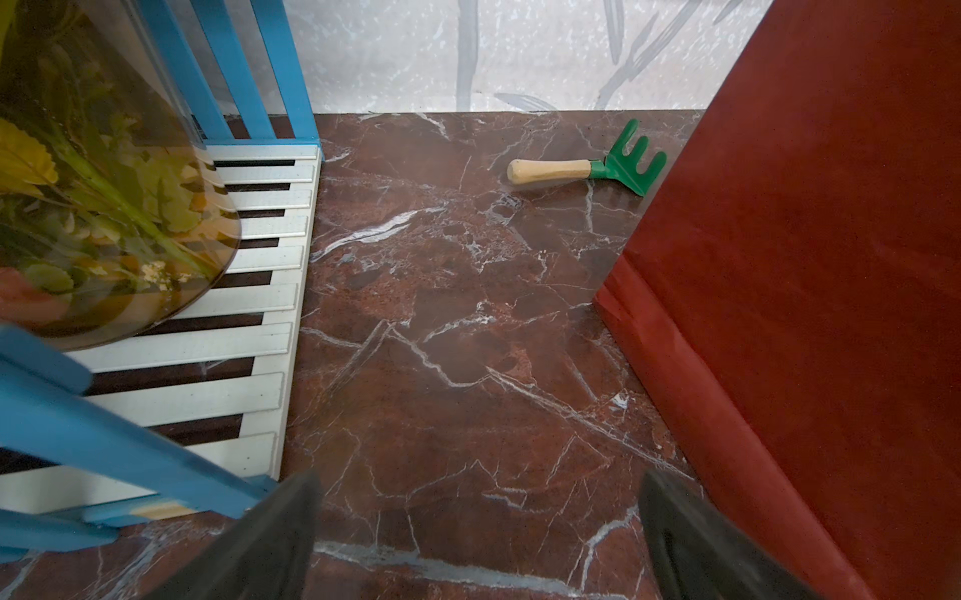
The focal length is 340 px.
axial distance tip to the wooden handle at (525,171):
277 millimeters
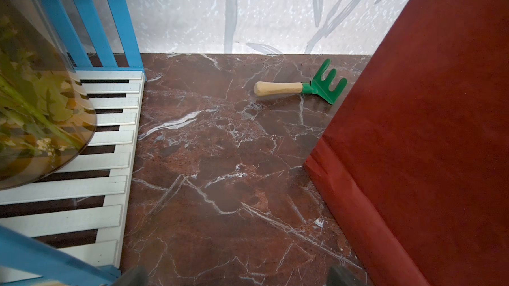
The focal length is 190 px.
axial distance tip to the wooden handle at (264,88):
271 millimeters
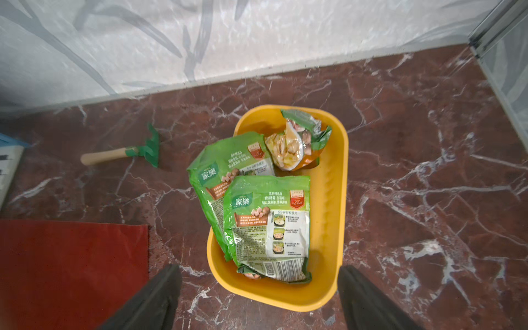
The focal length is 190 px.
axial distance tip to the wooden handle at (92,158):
260 millimeters
